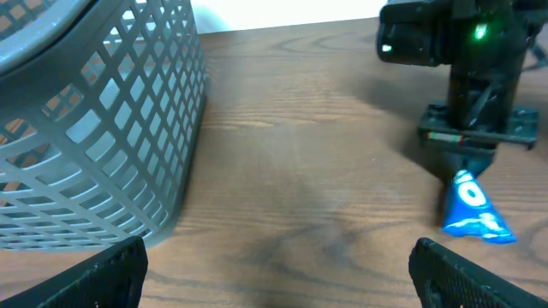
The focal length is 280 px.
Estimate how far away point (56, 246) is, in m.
0.336
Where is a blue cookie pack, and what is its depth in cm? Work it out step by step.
Pixel: (474, 221)
Edge pixels: (447, 233), (490, 203)
Apparent size = √((490 − 447)² + (233 − 203)²) = 52 px
Physical size ≈ 5.3 cm
Distance from the camera = focal length × physical size / apparent size = 280 × 5.3 / 52 = 28.5 cm
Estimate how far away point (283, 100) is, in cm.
50.5
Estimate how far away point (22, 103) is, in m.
0.151
